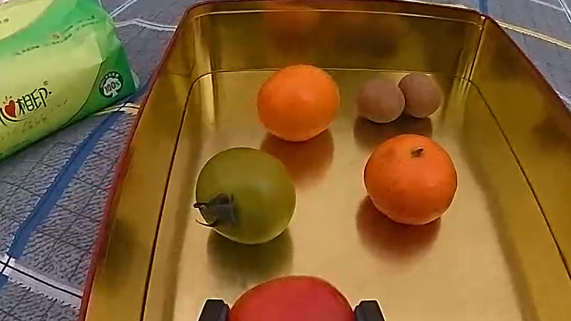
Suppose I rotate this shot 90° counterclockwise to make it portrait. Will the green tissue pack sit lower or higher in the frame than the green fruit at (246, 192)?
lower
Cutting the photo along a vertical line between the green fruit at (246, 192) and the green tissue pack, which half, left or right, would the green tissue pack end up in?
left
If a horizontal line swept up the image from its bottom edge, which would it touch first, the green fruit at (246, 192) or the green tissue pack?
the green fruit
